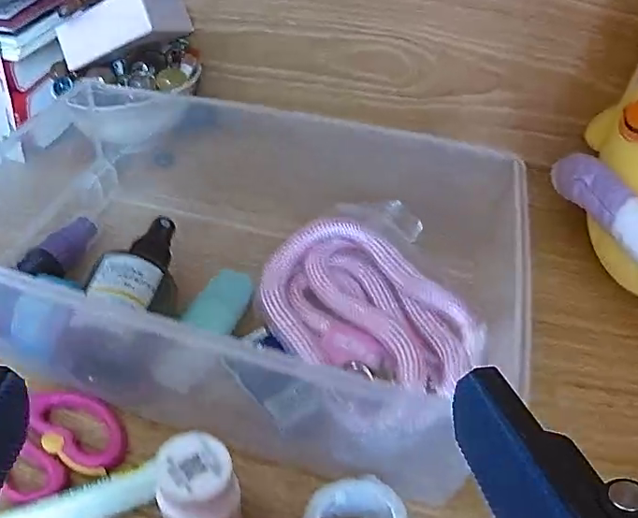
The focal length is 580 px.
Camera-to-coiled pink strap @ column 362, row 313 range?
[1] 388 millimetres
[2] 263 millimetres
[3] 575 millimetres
[2]
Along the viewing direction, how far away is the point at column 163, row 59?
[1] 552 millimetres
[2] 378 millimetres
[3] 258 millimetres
[2]
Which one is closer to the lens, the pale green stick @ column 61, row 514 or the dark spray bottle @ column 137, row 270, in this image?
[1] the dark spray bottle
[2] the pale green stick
[2]
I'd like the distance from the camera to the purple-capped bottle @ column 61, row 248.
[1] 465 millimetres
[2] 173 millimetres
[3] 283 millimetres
[3]
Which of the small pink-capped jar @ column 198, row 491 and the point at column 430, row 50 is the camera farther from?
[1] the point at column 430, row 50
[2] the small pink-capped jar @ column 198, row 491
[1]
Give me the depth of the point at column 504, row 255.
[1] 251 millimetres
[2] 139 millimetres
[1]
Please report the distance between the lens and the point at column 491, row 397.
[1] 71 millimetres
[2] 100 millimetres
[2]
